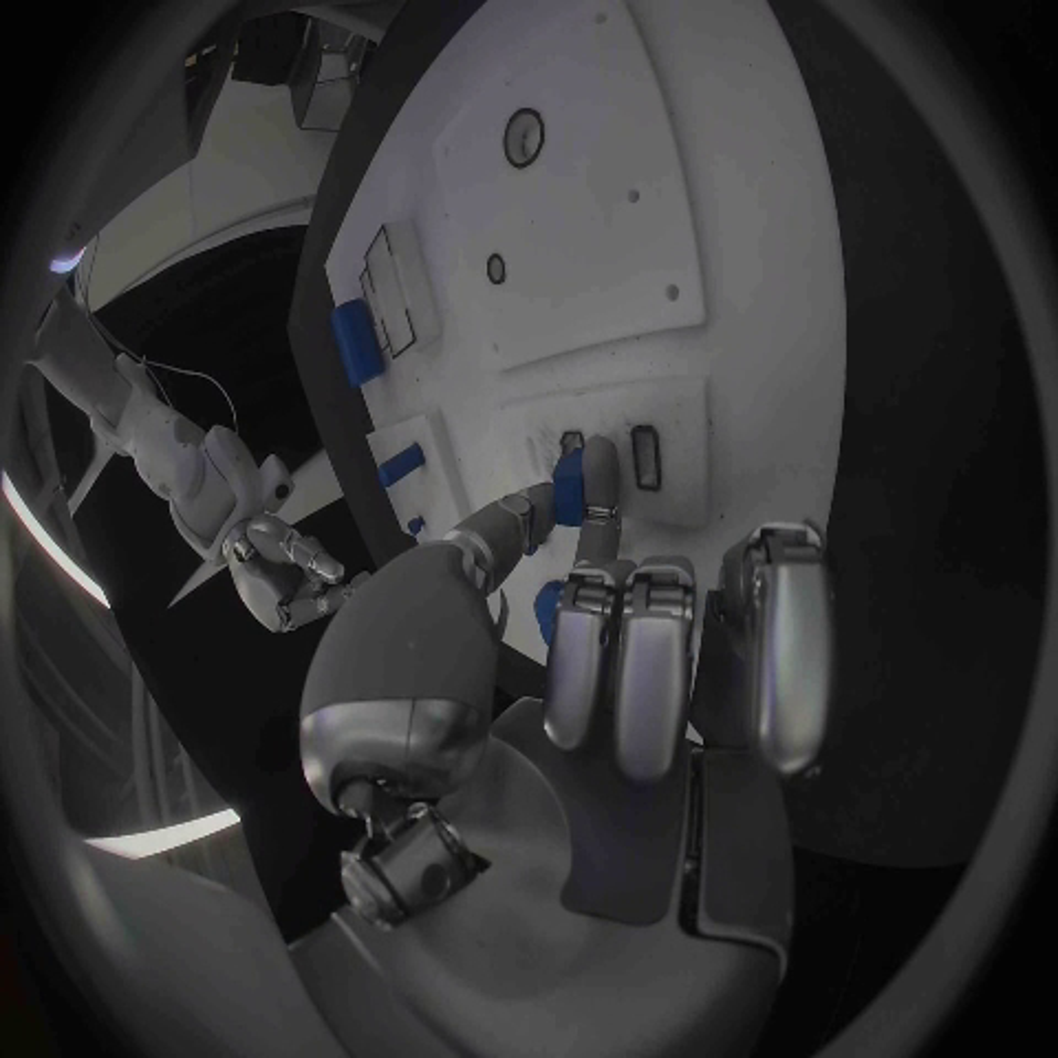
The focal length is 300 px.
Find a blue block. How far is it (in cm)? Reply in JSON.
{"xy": [353, 331], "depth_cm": 20.0}
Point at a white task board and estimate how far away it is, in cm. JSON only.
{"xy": [596, 243], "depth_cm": 8.8}
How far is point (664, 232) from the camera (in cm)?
7.3
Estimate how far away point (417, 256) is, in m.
0.149
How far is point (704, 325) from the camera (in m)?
0.086
